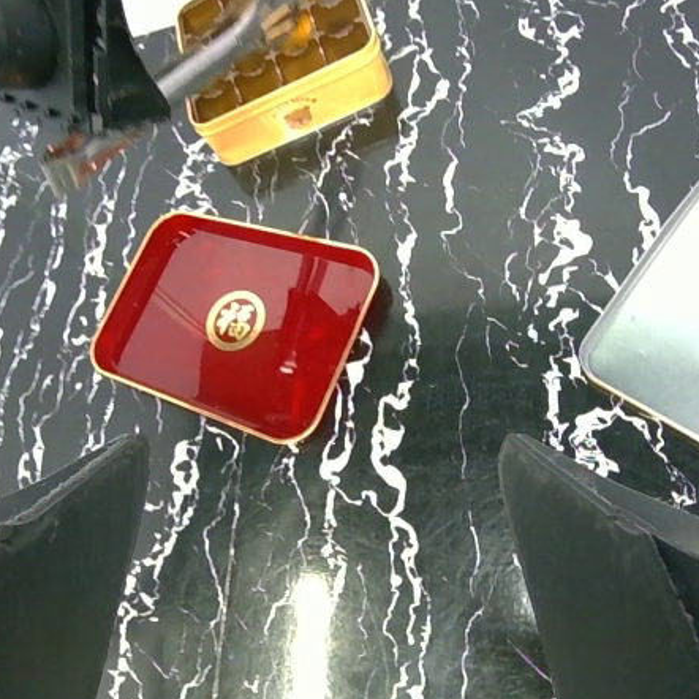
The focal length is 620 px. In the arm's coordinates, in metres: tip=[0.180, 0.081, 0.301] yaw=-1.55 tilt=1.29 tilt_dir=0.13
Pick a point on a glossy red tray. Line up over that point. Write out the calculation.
Glossy red tray: at (233, 323)
Where the gripper would land: (488, 561)
Gap right in the picture ≈ -0.193 m
Gap up in the picture ≈ 0.205 m
Picture right, in the arm's axes = (cos(yaw), sin(yaw)) = (cos(-1.55), sin(-1.55)) = (0.021, -1.000)
Picture up, in the arm's axes = (-sin(yaw), cos(yaw)) = (1.000, 0.021)
Move = gap right × picture right + gap up × picture up = -0.193 × (0.021, -1.000) + 0.205 × (1.000, 0.021) = (0.201, 0.197) m
Goal = tip + move = (0.180, 0.081) + (0.201, 0.197) = (0.381, 0.278) m
Length of the move = √(0.201² + 0.197²) = 0.281 m
Lined up before the move (within 0.02 m)? 0.281 ≥ 0.02, so no
